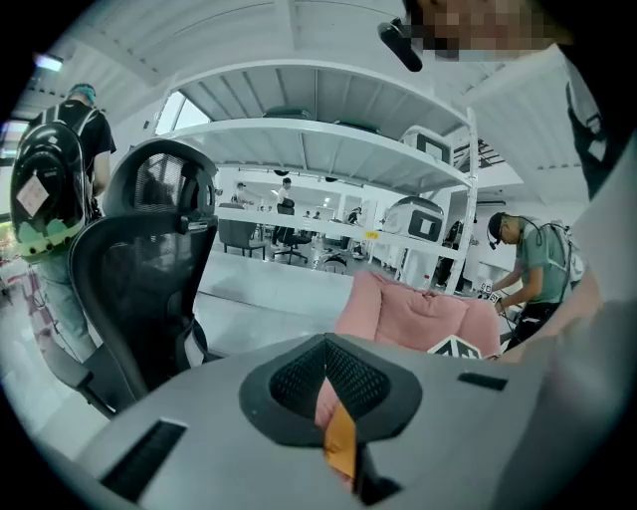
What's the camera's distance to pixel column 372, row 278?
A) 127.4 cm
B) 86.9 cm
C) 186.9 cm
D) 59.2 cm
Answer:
D) 59.2 cm
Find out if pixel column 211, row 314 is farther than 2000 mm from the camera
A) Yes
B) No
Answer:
B) No
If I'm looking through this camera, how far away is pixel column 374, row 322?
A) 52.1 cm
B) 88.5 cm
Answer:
A) 52.1 cm
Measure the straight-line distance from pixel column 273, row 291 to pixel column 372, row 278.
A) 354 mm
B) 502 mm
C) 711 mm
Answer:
B) 502 mm
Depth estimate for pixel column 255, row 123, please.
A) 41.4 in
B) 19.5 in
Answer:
B) 19.5 in
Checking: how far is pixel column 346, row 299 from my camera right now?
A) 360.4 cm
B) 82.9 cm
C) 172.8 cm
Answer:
B) 82.9 cm
